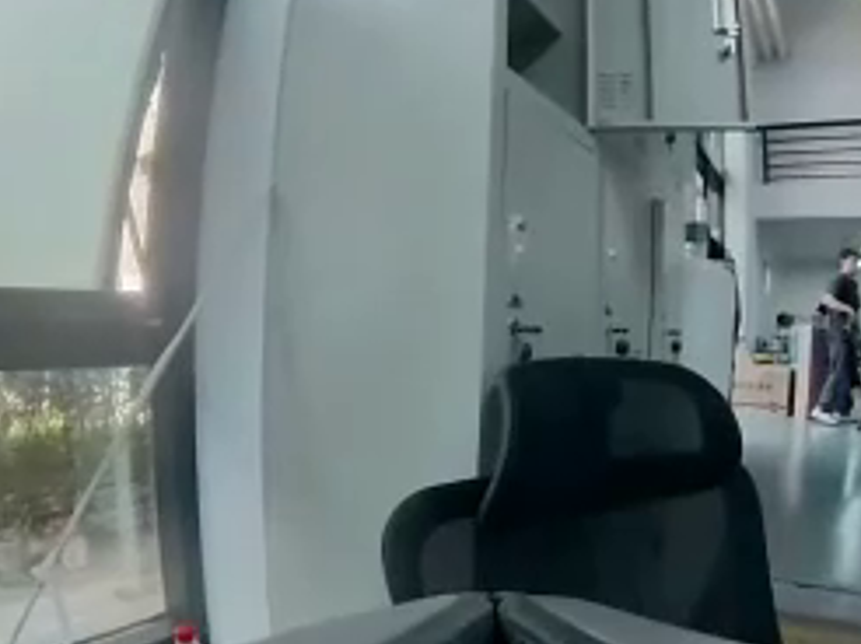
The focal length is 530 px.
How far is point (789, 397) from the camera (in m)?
4.737
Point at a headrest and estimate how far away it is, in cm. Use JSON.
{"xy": [575, 435], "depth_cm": 55.1}
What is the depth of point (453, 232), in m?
0.591
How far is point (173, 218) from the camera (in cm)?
91.1
